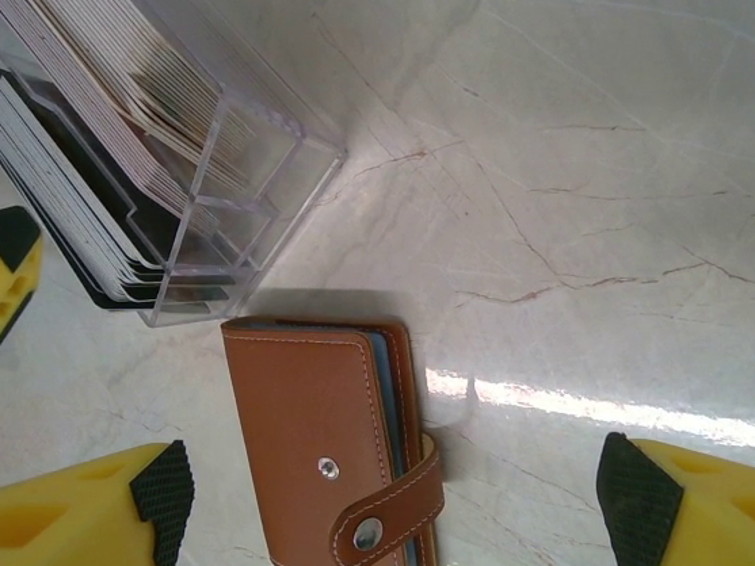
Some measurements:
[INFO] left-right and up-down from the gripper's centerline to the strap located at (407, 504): Right by 5 mm, then down by 66 mm.
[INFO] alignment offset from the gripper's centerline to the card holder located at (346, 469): Left by 16 mm, then down by 75 mm.
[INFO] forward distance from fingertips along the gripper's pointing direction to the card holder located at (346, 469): 70 mm.
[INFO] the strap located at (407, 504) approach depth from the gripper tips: 48 mm.
